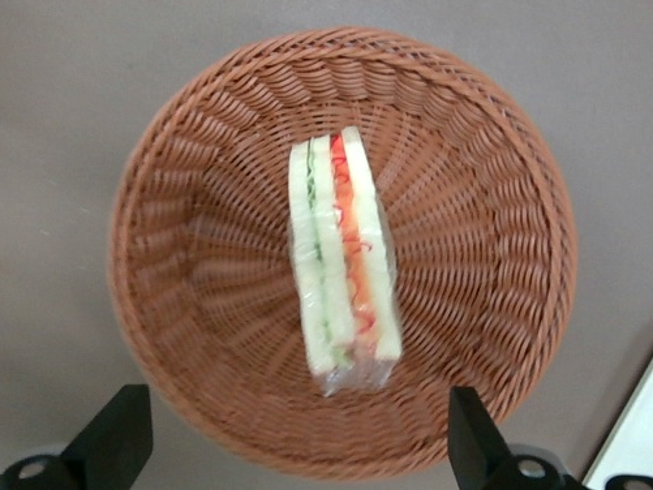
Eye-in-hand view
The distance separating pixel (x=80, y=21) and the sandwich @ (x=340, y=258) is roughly 25.3 centimetres.
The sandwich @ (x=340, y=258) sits 26.9 centimetres from the camera.
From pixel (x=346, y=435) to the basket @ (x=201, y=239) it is 17.5 centimetres.
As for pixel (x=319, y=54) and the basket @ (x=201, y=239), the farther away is the basket @ (x=201, y=239).
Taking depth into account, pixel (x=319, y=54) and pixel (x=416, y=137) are 8.9 centimetres apart.
